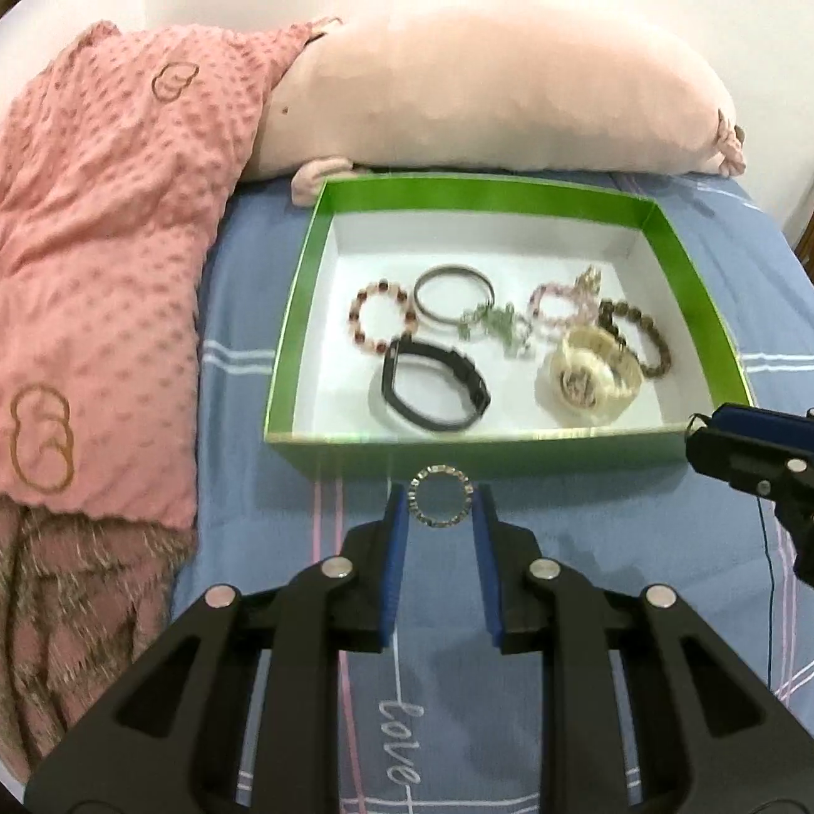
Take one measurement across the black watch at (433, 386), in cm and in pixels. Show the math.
True size ≈ 6.8 cm
Edge pixels: (382, 370), (488, 405)
Apparent size = √((488 − 382)² + (405 − 370)²) = 112 px
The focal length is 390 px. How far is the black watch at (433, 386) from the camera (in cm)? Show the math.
Distance = focal length × true size / apparent size = 390 × 6.8 / 112 = 23.7 cm
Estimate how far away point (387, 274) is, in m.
0.298
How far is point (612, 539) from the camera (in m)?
0.216
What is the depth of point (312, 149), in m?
0.313
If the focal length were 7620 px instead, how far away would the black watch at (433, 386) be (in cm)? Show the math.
Distance = focal length × true size / apparent size = 7620 × 6.8 / 112 = 462.6 cm
